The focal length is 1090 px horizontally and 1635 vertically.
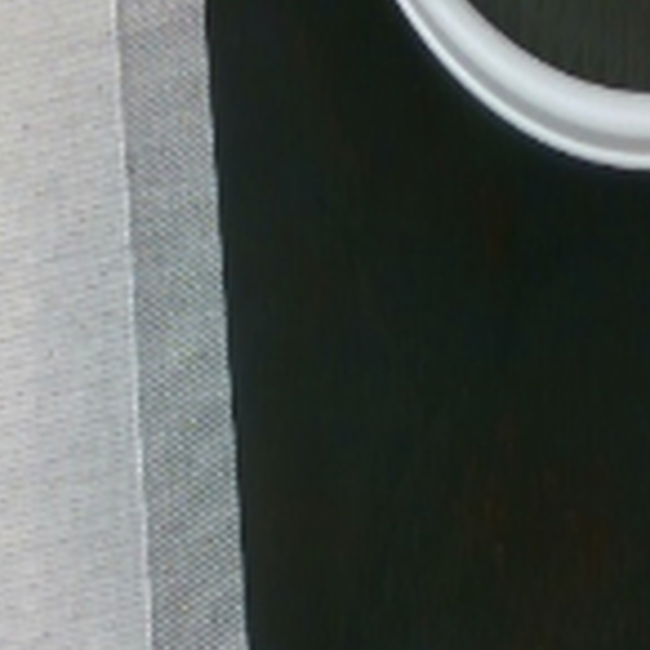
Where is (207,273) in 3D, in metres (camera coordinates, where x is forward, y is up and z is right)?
(0.502, 0.015, -0.053)

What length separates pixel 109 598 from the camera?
48.8 cm

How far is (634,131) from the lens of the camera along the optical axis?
0.468m

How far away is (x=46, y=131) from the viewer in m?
0.522

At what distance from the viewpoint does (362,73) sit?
0.505 metres

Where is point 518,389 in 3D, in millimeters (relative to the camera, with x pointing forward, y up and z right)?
(477, -19, 85)

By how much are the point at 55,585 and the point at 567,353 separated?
23.6 centimetres

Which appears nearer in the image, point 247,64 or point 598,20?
point 598,20

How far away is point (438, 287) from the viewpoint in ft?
1.599

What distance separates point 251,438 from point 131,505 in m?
0.057

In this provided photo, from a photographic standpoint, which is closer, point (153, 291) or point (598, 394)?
point (598, 394)

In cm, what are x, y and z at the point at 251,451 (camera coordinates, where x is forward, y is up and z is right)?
(48.8, -3.8, -3.3)

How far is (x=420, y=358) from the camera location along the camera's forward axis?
1.589 feet

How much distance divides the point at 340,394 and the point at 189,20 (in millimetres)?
138

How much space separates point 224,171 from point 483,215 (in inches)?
4.68

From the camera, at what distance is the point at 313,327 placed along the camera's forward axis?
49.2 cm

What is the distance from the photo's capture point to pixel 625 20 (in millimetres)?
478

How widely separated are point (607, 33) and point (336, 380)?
0.157 meters

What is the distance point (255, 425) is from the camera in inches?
19.28

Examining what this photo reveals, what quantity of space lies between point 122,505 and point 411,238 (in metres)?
0.152
